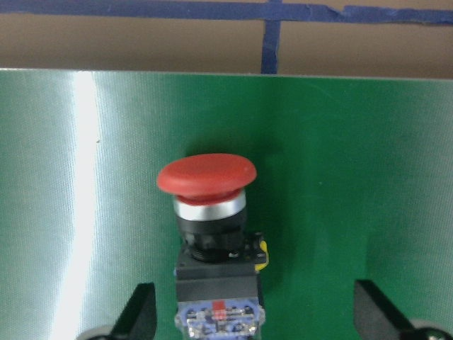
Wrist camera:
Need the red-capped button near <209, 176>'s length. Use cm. 4.1 cm
